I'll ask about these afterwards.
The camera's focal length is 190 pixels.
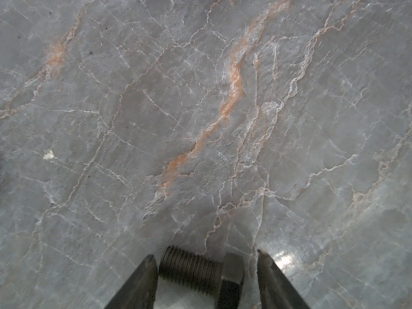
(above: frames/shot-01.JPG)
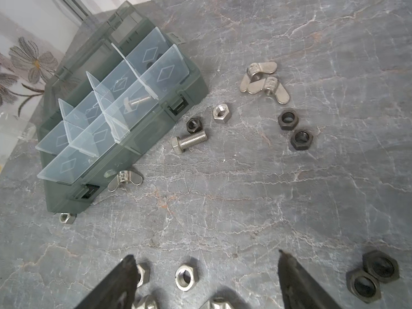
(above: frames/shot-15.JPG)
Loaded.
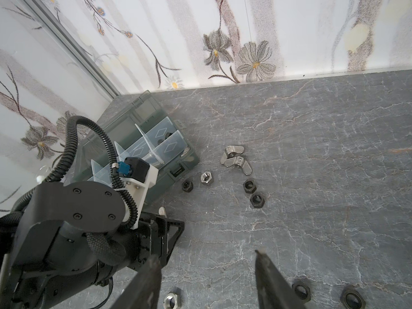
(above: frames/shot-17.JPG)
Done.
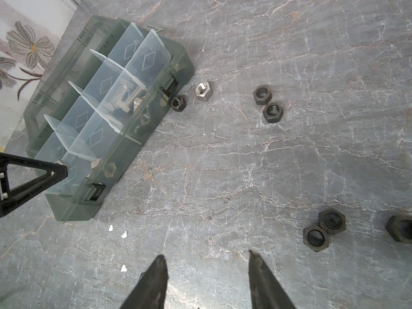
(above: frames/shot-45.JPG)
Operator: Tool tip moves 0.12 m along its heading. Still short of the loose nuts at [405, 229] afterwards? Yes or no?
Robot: no
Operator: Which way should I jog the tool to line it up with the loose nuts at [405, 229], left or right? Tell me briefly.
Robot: Right.
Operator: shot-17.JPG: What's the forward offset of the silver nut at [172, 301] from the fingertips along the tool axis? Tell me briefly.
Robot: 0.106 m from the fingertips.
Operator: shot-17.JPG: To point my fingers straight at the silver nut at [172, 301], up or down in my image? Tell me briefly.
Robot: Down in the wrist-cam view.
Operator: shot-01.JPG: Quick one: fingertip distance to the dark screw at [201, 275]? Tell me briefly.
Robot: Around 0.006 m, I'd say.
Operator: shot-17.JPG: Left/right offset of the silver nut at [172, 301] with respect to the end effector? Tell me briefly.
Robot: I'd say 0.051 m left.
